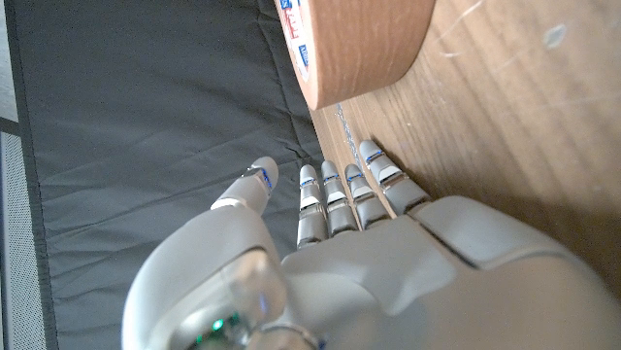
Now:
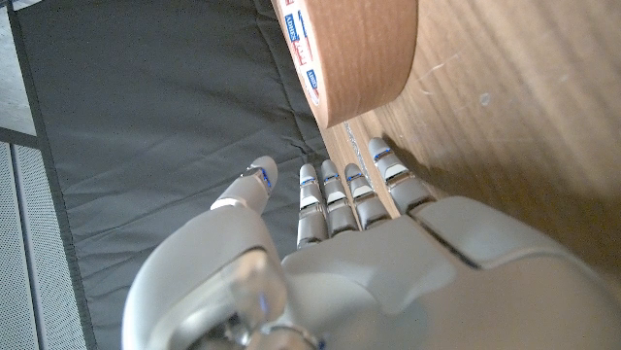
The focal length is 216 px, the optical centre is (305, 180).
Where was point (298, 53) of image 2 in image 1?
[290, 24]
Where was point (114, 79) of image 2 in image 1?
[106, 68]
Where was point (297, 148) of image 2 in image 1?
[292, 151]
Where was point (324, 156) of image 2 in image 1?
[319, 160]
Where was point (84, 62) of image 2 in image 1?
[77, 50]
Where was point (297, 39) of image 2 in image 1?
[289, 6]
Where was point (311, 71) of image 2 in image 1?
[304, 46]
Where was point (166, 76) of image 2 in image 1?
[161, 69]
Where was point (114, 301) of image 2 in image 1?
[83, 305]
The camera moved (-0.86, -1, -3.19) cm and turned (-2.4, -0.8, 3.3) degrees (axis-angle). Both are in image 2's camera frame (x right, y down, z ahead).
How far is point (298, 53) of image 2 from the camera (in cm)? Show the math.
In image 1: (290, 24)
Lens distortion: small, but non-square pixels can throw off triangulation
Depth: about 18.5 cm
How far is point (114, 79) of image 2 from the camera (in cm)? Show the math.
In image 1: (106, 68)
Lens distortion: small, but non-square pixels can throw off triangulation
Depth: about 67.9 cm
